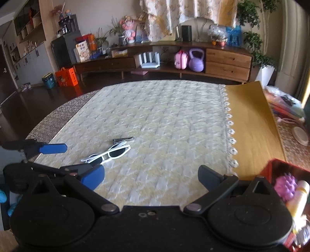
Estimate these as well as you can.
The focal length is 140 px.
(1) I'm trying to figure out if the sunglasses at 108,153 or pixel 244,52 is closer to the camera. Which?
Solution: sunglasses at 108,153
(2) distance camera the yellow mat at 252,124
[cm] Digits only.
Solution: 36.5
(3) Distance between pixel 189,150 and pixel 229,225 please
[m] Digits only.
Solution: 0.292
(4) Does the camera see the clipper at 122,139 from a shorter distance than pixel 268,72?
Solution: yes
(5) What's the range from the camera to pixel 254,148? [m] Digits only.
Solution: 0.302
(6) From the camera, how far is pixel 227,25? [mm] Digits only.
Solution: 1092
